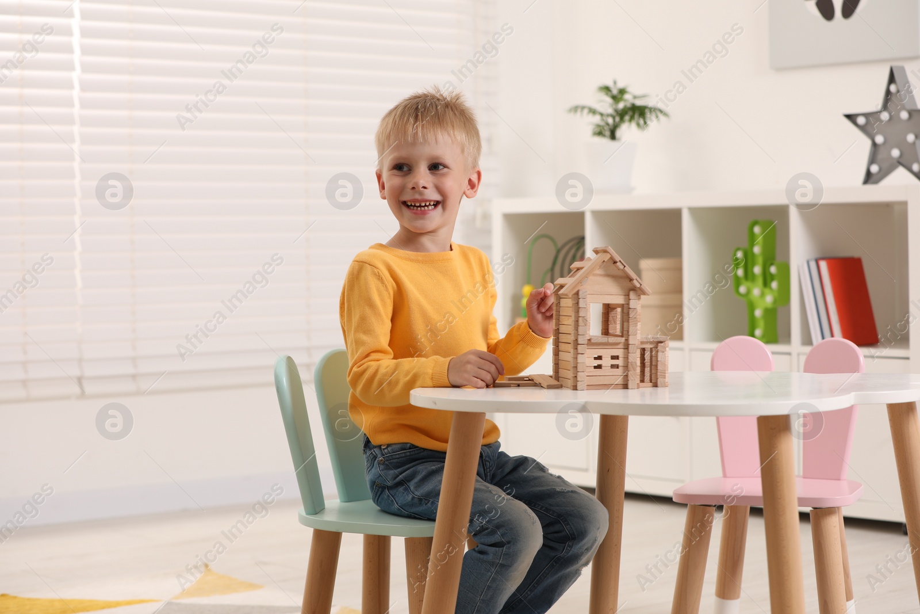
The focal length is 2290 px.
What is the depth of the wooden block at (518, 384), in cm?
348.6
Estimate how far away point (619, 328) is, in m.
3.47
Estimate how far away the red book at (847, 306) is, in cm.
470.0
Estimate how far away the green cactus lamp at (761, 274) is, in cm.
485.2
